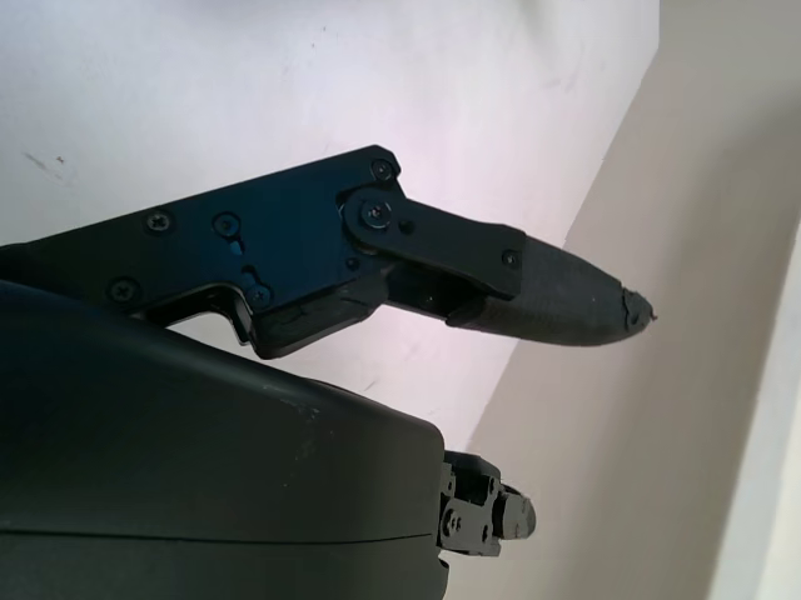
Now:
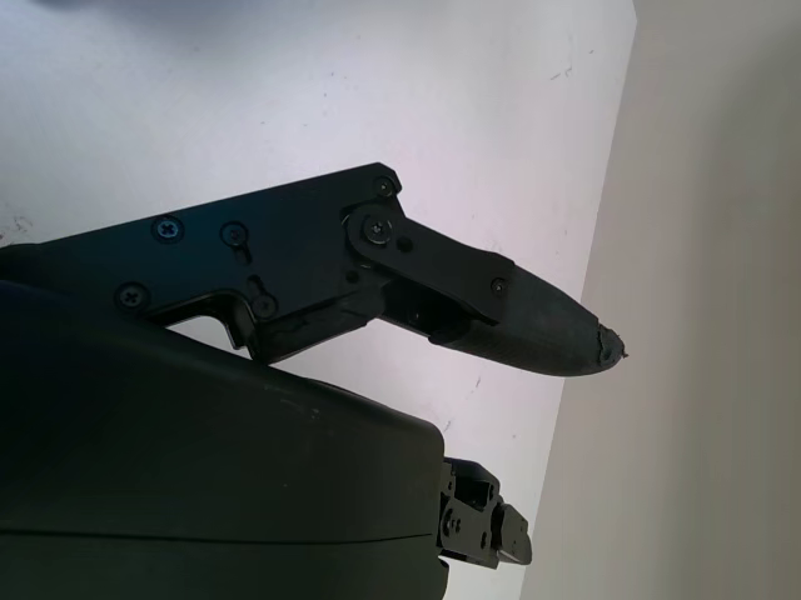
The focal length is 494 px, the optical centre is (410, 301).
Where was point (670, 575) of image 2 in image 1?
[551, 566]
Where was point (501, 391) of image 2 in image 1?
[433, 368]
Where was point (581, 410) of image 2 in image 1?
[511, 404]
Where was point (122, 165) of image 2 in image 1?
[93, 73]
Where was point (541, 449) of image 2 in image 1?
[464, 431]
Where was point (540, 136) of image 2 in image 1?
[527, 138]
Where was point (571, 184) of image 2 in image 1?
[550, 191]
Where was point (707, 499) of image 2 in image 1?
[601, 506]
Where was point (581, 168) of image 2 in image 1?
[564, 177]
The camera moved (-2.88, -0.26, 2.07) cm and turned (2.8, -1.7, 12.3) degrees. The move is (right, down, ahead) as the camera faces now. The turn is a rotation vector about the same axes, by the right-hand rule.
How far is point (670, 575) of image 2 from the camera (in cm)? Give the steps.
Same point in image 1: (551, 566)
Lens distortion: small
With the camera's turn undone = (551, 566) rotated by (-2.8, 1.7, -12.3) degrees = (629, 561)
Shift in x = 629 - 670 = -41 px
Pixels from centre = 629 - 410 = 219 px
Depth = (focal length * move right - pixels from centre * move ahead) / shift = (494 * (-2.88) - 219 * 2.07) / (-41) = (-1422.72 - 453.33) / (-41) = -1876.05 / (-41) = 45.8 cm
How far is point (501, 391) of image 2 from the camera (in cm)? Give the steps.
Same point in image 1: (433, 368)
Lens distortion: small
With the camera's turn undone = (433, 368) rotated by (-2.8, 1.7, -12.3) degrees = (464, 385)
Shift in x = 464 - 501 = -37 px
Pixels from centre = 464 - 410 = 54 px
Depth = (focal length * move right - pixels from centre * move ahead) / shift = (494 * (-2.88) - 54 * 2.07) / (-37) = (-1422.72 - 111.78) / (-37) = -1534.5 / (-37) = 41.5 cm
